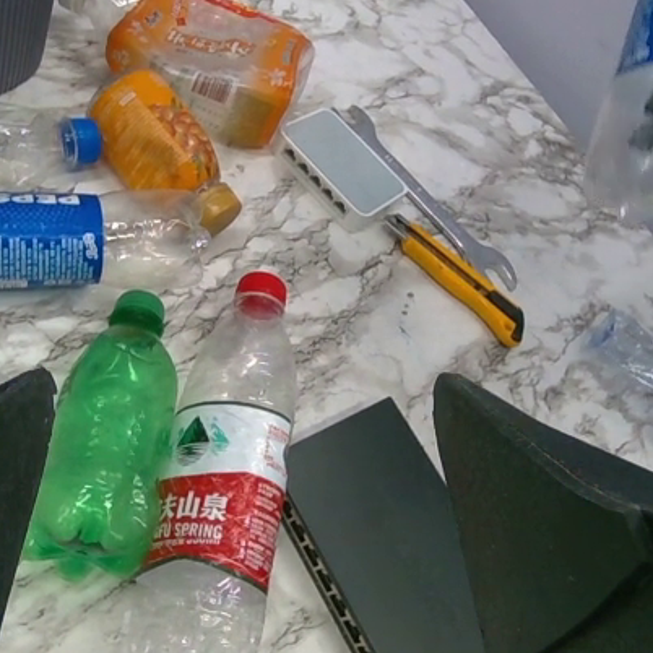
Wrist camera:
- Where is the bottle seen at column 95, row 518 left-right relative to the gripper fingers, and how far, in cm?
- Approximately 6.8 cm left.
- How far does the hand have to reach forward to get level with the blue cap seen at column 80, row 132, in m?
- 0.268 m ahead.
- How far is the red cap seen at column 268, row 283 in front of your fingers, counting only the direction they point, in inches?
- About 7.2 in, forward only.
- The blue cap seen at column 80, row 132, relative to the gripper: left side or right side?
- That's left.
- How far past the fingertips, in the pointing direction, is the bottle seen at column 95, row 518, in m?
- Approximately 0.022 m.
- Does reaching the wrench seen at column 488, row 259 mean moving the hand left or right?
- For the wrench seen at column 488, row 259, it's right.
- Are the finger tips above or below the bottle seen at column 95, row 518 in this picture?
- In the picture, the finger tips are above the bottle seen at column 95, row 518.
